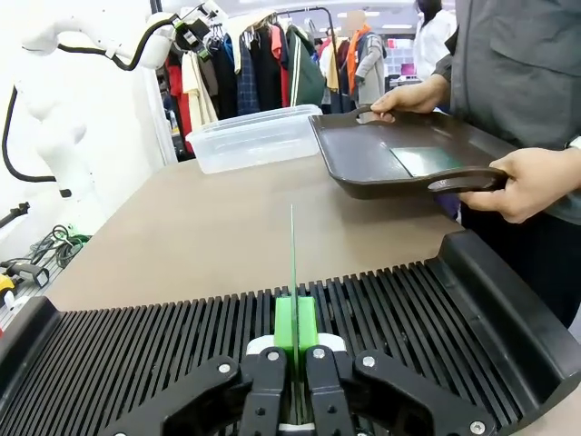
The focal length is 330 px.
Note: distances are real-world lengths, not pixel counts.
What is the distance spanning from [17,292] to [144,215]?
492 millimetres

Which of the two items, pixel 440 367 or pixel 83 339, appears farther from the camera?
pixel 83 339

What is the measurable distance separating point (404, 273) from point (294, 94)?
1631 mm

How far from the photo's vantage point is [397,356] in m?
0.204

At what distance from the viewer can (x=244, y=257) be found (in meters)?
0.391

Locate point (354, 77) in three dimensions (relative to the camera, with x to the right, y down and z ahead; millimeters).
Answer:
(615, -1454, 2926)

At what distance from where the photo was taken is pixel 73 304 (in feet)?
1.123

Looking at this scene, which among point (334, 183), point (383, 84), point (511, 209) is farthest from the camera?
point (383, 84)

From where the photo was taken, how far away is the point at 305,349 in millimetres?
127

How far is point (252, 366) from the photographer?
0.114 m

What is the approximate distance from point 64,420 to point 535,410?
0.319 metres

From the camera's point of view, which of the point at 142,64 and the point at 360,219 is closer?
the point at 360,219

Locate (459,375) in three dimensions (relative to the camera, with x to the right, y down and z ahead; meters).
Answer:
(0.109, 0.096, 0.178)

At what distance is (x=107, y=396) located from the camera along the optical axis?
19.7 cm

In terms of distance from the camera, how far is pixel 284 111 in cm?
87.7

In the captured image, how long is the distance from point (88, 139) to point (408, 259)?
6.744 ft

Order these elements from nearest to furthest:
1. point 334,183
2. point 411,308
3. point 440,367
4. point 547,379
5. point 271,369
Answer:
1. point 271,369
2. point 547,379
3. point 440,367
4. point 411,308
5. point 334,183

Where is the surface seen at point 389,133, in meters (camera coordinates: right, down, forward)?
(0.179, -0.170, 0.559)

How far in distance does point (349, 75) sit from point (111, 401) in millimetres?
3352

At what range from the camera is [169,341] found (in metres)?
0.250

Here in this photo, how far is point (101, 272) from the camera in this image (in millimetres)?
411

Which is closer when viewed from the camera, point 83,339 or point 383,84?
point 83,339

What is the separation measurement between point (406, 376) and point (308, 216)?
1.235 ft
